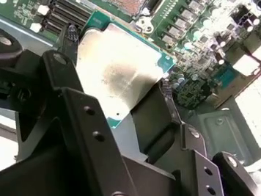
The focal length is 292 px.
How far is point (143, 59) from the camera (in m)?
0.149
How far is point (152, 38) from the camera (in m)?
0.314
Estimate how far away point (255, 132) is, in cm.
27.9
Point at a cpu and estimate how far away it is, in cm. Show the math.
Pixel: (116, 67)
Edges: (82, 38), (143, 94)
Size in the image = sqrt((143 - 82)^2 + (94 - 38)^2) = 83 px
True size: about 4.4 cm
Depth = focal length * true size / size in the image = 292 * 4.4 / 83 = 15.5 cm
